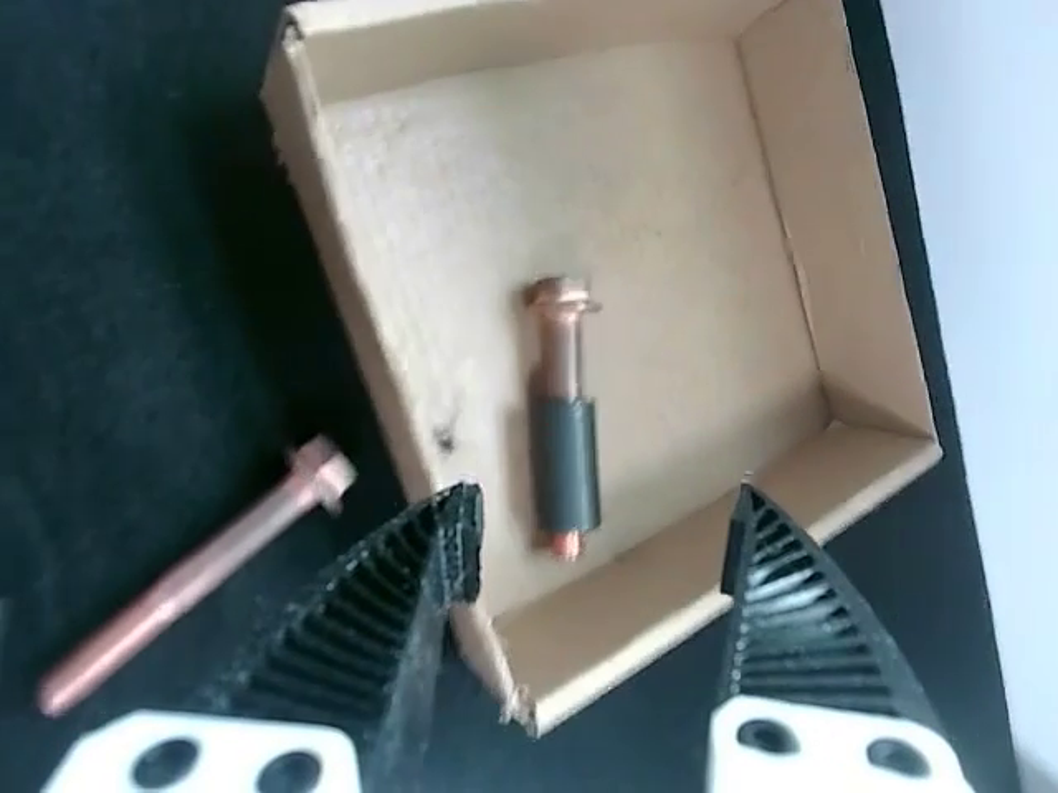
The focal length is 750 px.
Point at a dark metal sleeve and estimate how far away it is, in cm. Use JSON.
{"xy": [559, 422], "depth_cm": 22.3}
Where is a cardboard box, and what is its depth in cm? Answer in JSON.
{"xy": [663, 149], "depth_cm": 25.5}
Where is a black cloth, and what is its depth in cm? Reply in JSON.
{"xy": [174, 351], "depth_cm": 18.2}
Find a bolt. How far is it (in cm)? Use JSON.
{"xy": [321, 474], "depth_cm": 18.4}
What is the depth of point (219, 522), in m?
0.19
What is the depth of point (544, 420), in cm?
22.4
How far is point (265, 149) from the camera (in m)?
0.19
